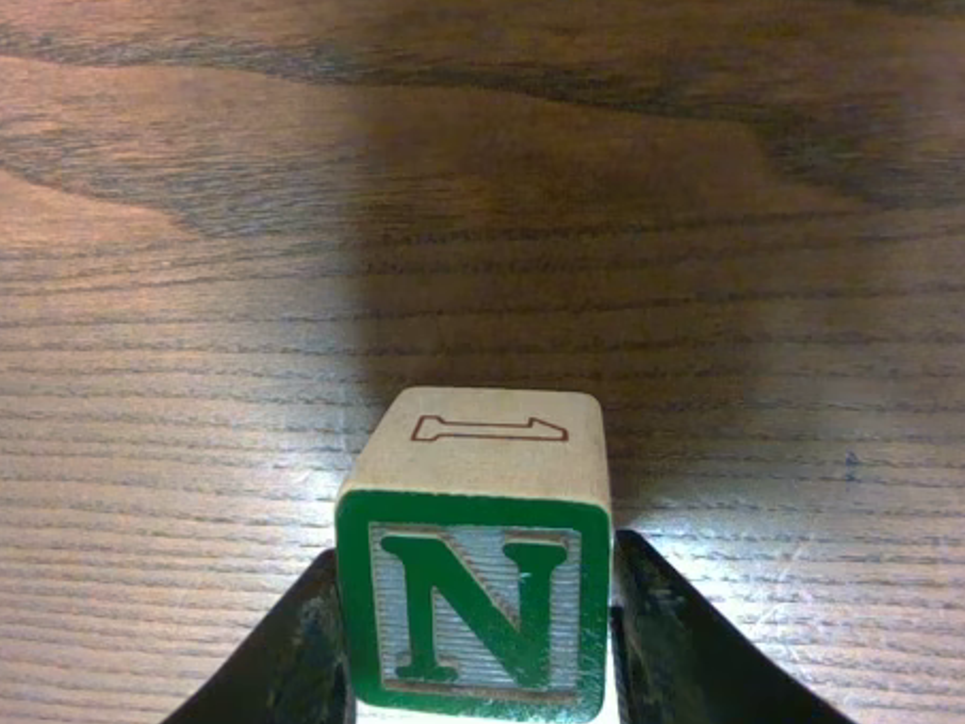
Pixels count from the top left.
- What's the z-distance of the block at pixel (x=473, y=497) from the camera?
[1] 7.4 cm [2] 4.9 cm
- [1] 7.4 cm
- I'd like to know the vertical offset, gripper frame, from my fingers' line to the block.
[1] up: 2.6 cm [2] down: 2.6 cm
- [1] up: 2.6 cm
